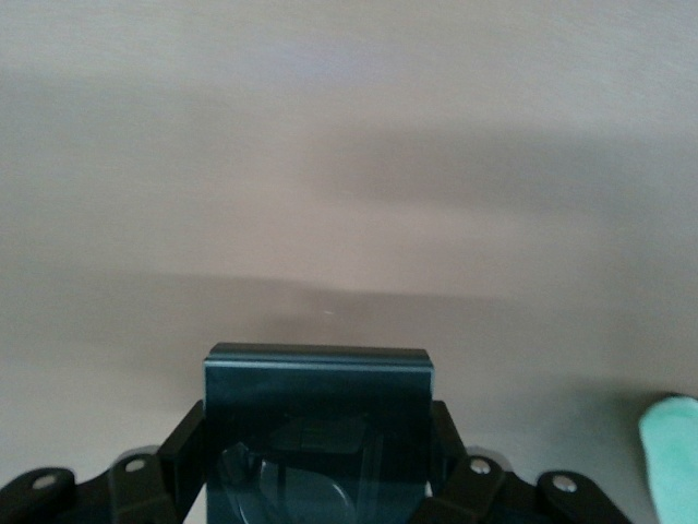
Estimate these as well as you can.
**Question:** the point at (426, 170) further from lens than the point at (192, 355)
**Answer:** No

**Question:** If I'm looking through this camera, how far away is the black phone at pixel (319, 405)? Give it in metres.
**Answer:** 0.131 metres

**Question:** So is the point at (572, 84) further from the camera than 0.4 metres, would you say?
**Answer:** No

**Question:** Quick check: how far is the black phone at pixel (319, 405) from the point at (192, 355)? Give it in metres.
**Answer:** 0.128 metres

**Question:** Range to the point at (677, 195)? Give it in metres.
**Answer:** 0.192 metres

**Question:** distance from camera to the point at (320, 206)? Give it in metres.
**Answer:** 0.198 metres

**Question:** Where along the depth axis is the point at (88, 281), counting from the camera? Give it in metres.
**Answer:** 0.215 metres

